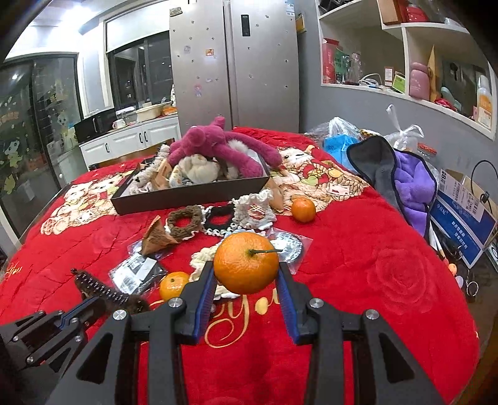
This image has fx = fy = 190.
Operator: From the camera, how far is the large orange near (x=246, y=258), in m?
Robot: around 0.101 metres
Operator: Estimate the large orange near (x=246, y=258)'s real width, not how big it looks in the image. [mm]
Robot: around 37 millimetres
